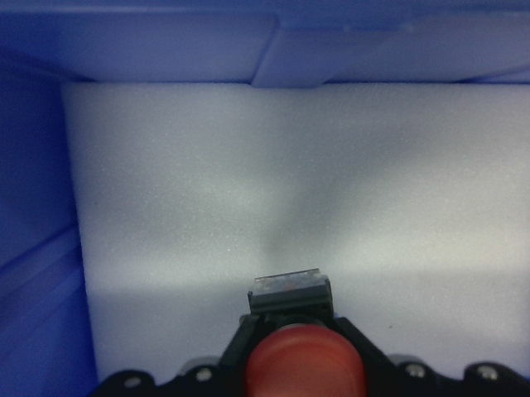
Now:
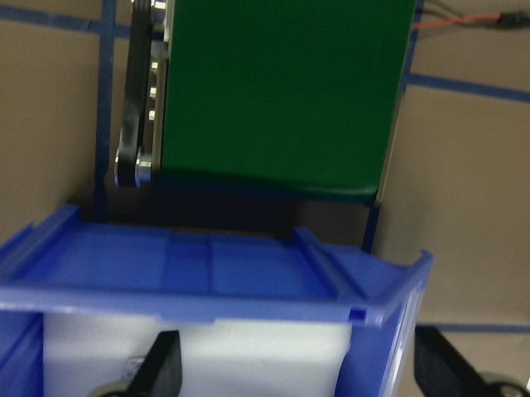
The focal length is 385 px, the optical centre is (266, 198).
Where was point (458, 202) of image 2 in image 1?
out of view
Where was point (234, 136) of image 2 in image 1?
out of view
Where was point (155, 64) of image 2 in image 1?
out of view
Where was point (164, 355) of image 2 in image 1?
on the gripper
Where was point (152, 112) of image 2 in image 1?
out of view
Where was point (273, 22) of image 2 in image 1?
out of view
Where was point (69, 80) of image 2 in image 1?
out of view
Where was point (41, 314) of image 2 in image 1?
[76, 227]
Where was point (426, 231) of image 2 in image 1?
out of view
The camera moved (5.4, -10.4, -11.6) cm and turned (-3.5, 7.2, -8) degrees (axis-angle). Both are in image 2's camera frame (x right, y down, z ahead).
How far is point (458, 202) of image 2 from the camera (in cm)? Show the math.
Match in image 1: out of view, so can't triangulate
Depth by eye ≈ 36.4 cm
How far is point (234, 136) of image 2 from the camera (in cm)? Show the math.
Match in image 1: out of view, so can't triangulate
Depth by eye ≈ 24.5 cm
